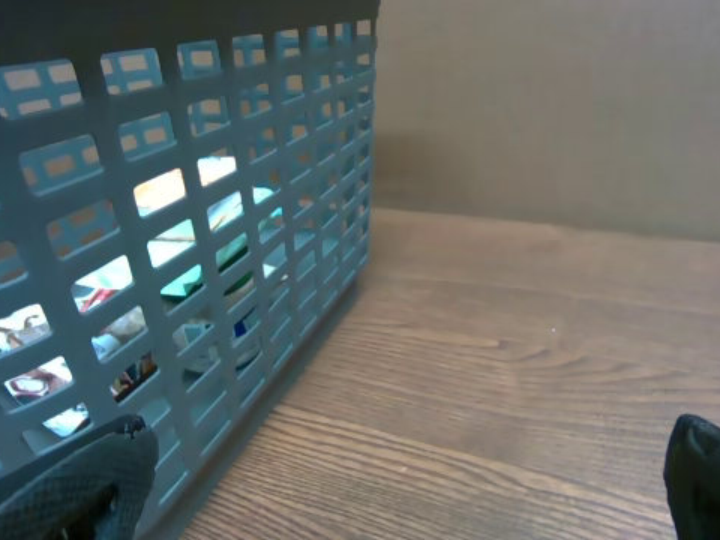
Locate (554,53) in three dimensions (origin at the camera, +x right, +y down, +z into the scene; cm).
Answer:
(22.3, -24.9, 54.0)

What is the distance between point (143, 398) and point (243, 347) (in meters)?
0.074

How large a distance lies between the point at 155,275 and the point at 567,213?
541 millimetres

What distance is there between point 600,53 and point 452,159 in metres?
0.218

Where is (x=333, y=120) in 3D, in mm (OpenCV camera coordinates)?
(-18, -109, 359)

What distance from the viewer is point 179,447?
26.1cm

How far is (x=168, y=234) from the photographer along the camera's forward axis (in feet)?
0.810

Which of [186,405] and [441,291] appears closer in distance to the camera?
[186,405]

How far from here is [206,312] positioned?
274 millimetres

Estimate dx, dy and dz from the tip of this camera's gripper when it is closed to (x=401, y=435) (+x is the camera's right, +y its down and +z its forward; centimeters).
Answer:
(2.2, 8.1, 24.2)

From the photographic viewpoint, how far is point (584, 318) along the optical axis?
1.421ft

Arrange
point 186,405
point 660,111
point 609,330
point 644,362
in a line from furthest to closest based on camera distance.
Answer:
point 660,111
point 609,330
point 644,362
point 186,405

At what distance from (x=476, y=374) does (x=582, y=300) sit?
157 mm

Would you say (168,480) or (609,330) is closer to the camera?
(168,480)

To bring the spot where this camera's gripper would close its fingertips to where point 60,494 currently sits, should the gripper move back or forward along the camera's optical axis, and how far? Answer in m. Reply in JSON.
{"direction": "back", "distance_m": 0.022}

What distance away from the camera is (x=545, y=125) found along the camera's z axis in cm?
58.0

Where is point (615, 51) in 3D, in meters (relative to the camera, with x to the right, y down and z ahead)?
(0.281, -0.240, 0.510)

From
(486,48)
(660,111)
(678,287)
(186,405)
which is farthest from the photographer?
(486,48)

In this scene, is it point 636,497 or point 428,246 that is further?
point 428,246

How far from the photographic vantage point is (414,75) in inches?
24.77

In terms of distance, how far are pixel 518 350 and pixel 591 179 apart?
0.298 meters

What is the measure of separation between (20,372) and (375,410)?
23.6 centimetres

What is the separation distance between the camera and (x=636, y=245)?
0.552 meters

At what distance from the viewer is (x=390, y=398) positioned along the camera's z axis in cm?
37.1

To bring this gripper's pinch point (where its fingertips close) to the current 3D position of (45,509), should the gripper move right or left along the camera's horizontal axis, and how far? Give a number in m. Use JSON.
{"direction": "left", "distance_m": 0.051}

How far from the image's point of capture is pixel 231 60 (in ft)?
0.768

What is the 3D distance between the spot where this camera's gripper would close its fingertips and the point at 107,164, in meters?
0.153
